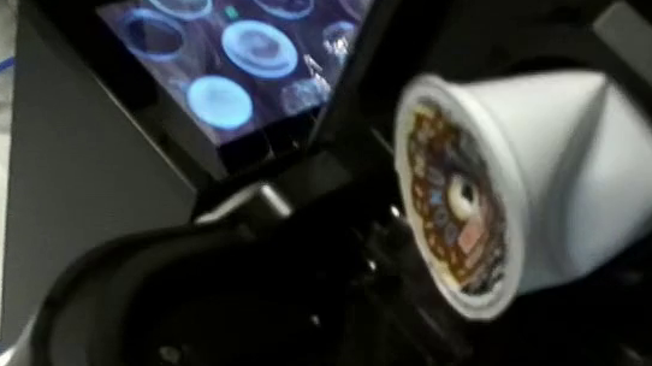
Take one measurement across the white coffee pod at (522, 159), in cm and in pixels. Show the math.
True size ≈ 4.1 cm
Edges: (485, 82), (579, 277)
Size in the image = √((579 - 485)² + (277 - 82)²) = 216 px
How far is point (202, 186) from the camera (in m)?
0.226
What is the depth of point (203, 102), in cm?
24.3
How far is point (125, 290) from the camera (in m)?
0.178
